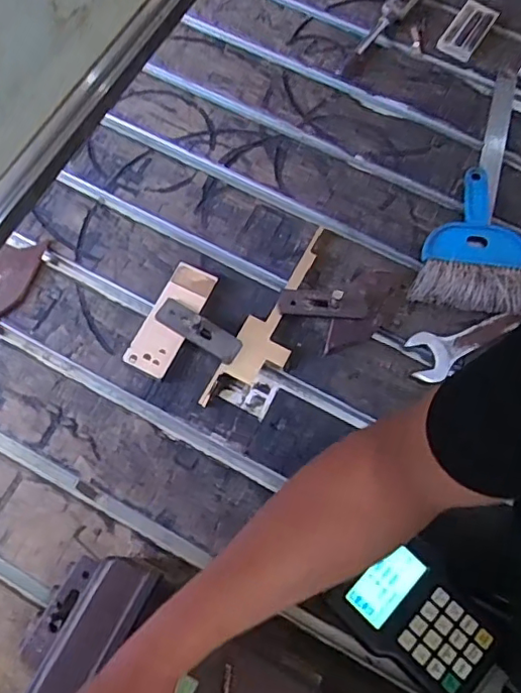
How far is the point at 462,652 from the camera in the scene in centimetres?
51.0

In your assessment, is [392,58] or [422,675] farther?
[392,58]

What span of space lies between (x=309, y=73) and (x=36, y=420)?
55.8 cm

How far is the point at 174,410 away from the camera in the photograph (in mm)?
606

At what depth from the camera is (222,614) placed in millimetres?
386

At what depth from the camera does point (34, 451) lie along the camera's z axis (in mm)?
583

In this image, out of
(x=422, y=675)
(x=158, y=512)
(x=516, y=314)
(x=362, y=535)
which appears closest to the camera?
(x=362, y=535)

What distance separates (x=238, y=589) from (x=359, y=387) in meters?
0.29

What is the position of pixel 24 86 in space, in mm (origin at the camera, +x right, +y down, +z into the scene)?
(-121, -133, 289)

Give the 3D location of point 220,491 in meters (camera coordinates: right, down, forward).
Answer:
(-0.040, 0.145, 0.576)

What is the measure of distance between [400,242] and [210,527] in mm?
389

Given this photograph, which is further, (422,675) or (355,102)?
(355,102)

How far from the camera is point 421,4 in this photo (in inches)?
32.25

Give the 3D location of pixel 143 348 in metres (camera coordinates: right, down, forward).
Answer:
(-0.125, 0.002, 0.610)

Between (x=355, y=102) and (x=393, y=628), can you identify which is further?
(x=355, y=102)

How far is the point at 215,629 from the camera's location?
382mm

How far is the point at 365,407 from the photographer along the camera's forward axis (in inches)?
24.15

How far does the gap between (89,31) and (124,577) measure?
0.38 meters

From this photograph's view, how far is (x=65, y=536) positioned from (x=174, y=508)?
0.11 meters

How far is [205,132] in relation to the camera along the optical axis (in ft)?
2.35

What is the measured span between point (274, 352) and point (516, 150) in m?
0.42

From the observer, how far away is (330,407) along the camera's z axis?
24.26 inches

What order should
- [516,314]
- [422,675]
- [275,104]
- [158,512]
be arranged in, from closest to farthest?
[422,675], [158,512], [516,314], [275,104]
